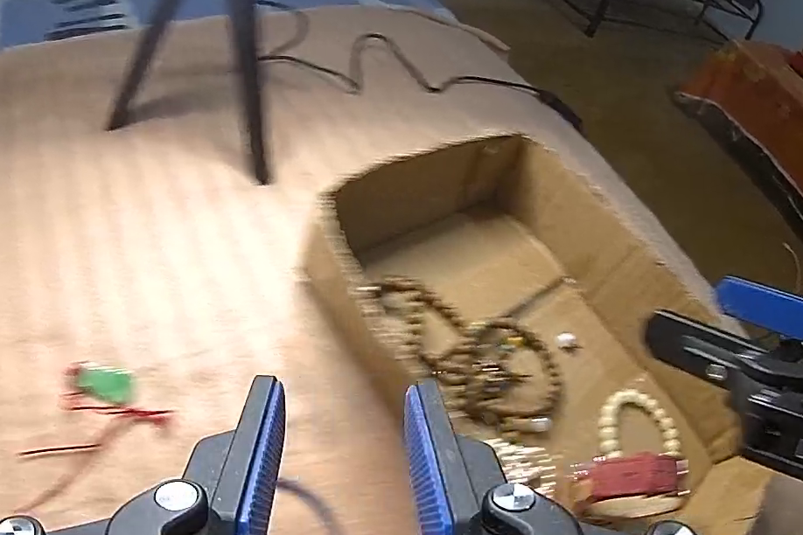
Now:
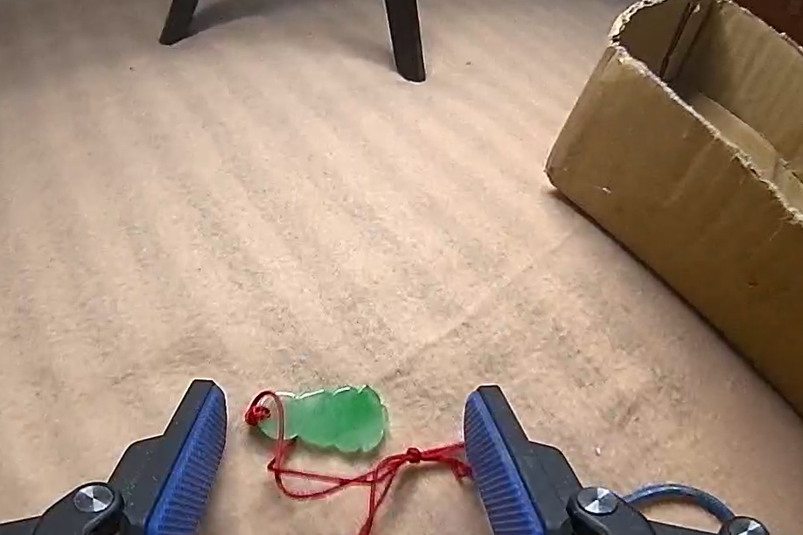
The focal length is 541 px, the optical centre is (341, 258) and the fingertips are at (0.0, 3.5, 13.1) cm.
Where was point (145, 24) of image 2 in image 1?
[95, 112]
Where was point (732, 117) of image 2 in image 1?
[526, 239]
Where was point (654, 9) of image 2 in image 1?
[417, 160]
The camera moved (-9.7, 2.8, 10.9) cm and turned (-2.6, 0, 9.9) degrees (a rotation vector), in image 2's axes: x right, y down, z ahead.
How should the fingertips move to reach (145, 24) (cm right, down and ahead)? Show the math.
Same point in image 1: (95, 112)
Lens distortion: too large to triangulate
Estimated depth ≈ 24.1 cm
Right of the camera ≈ -9.8 cm
Down from the camera ≈ -11.7 cm
From the fingertips = (right, down, depth) - fingertips = (-9.8, -11.7, 24.1) - (0.0, 3.5, 13.1) = (-9.8, -15.2, 11.0) cm
Would closing now pinch that exact spot? no
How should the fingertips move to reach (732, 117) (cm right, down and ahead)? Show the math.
Same point in image 1: (526, 239)
Lens distortion: too large to triangulate
Estimated depth ≈ 23.4 cm
Right of the camera ≈ 21.7 cm
Down from the camera ≈ -7.8 cm
From the fingertips = (right, down, depth) - fingertips = (21.7, -7.8, 23.4) - (0.0, 3.5, 13.1) = (21.7, -11.3, 10.3) cm
Would closing now pinch that exact spot? no
